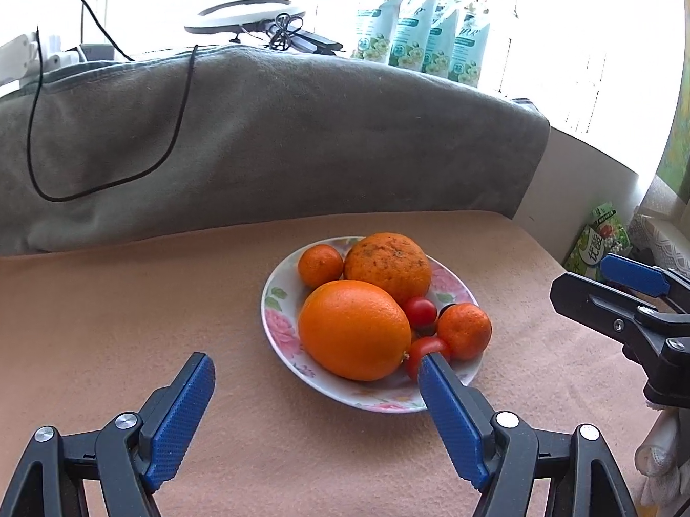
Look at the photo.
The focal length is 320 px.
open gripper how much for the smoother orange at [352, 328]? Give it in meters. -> 0.07 meters
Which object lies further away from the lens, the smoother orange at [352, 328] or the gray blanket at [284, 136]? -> The gray blanket
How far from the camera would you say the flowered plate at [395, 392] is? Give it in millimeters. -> 192 millimeters
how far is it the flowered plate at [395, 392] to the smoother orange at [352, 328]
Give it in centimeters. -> 6 centimeters
